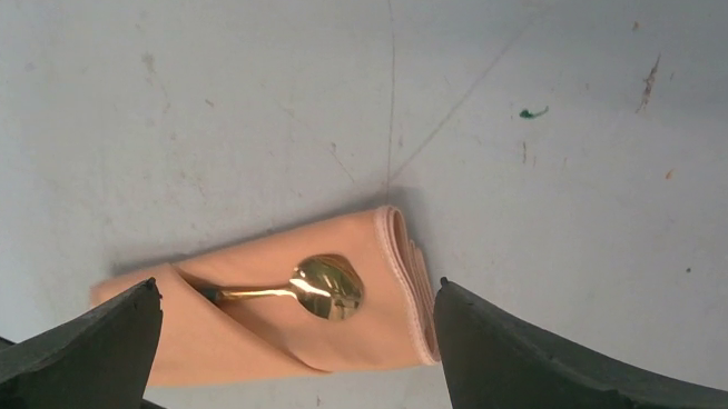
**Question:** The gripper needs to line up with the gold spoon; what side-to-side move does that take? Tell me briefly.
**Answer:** Close to 0.016 m right.

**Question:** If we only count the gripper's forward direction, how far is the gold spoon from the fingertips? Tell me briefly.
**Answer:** 0.071 m.

